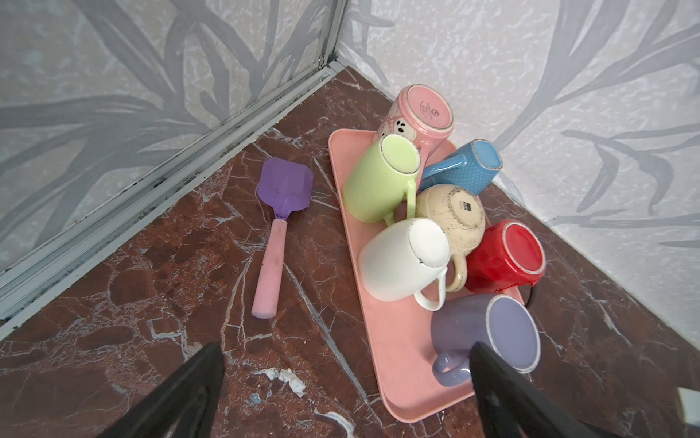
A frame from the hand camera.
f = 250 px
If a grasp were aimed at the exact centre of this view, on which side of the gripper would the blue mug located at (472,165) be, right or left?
right
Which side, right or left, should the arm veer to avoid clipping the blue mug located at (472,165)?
left
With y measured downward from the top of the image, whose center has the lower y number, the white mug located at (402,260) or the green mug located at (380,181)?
the green mug
